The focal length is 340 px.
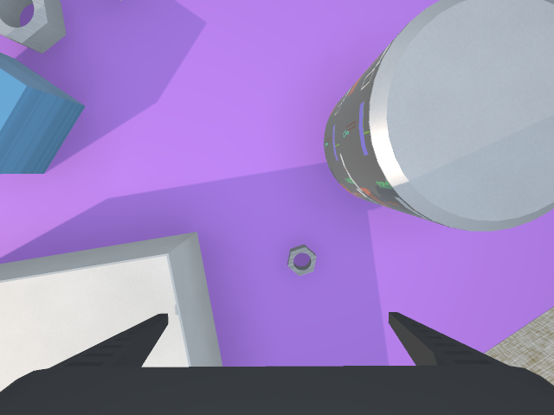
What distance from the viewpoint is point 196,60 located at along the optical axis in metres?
0.21

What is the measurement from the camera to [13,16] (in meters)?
0.20

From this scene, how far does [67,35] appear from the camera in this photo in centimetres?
20.4

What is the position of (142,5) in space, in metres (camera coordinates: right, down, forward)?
(-0.079, -0.119, 0.203)

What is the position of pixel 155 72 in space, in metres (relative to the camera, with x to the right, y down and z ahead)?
(-0.073, -0.081, 0.207)

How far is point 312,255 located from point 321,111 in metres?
0.09

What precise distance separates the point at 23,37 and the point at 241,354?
224 mm

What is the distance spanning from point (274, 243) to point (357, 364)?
0.10m

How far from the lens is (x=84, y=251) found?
0.21 meters

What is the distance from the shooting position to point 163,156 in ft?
0.69

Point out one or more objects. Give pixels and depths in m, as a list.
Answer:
- box (106, 304): 0.160 m
- can (454, 118): 0.102 m
- nut (305, 268): 0.213 m

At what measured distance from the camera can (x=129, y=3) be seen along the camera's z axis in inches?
7.97

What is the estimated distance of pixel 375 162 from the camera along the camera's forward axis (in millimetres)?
110

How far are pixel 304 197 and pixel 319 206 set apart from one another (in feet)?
0.04

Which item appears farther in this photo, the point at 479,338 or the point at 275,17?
the point at 479,338

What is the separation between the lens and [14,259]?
21.8 centimetres
